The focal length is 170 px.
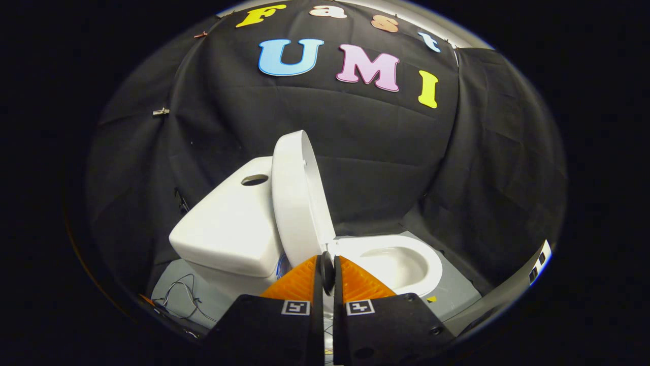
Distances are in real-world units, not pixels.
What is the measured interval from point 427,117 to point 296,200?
105.1 centimetres

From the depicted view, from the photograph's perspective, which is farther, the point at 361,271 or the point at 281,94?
the point at 281,94

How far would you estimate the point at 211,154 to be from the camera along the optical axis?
0.661m

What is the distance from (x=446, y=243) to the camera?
100.2cm

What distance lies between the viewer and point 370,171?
897 mm

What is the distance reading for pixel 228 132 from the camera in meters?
0.632

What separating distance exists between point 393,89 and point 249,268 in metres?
0.984

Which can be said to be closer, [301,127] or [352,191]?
[301,127]

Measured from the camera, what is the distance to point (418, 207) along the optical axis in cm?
122.5

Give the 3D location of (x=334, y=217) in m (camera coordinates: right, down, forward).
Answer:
(0.036, 0.197, 1.026)

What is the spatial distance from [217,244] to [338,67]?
2.852ft

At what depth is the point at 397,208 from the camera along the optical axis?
1129mm

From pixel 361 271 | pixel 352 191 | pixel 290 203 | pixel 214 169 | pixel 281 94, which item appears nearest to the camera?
pixel 361 271

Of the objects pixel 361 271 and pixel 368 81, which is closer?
pixel 361 271

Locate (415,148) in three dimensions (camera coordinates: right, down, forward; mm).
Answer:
(528, -291, 892)

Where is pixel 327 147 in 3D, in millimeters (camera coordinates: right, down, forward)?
(-9, -231, 775)

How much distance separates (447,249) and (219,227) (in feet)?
4.651

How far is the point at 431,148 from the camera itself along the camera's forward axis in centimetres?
92.2

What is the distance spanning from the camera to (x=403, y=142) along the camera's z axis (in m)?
0.853

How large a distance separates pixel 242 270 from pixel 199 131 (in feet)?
2.711

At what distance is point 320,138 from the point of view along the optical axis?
29.28 inches

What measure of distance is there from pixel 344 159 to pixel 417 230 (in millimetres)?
909

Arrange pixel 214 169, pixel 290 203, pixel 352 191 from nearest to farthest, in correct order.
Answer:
pixel 290 203
pixel 214 169
pixel 352 191
